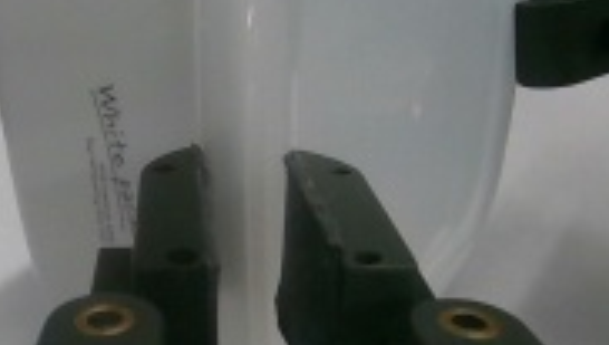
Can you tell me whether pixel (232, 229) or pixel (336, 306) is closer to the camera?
pixel (336, 306)
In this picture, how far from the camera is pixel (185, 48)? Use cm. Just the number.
12
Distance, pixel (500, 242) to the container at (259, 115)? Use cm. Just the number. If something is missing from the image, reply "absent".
21
